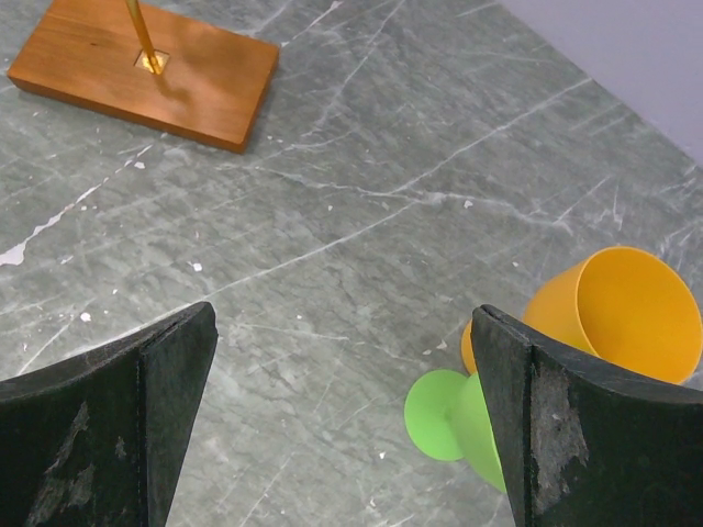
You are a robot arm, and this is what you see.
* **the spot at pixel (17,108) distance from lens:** 39 centimetres.
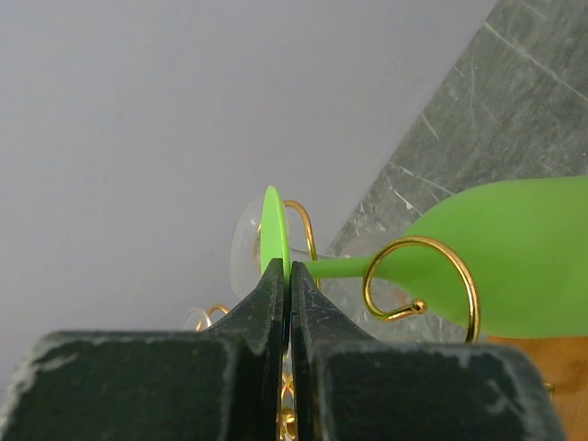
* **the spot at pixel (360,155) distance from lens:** 59 centimetres.
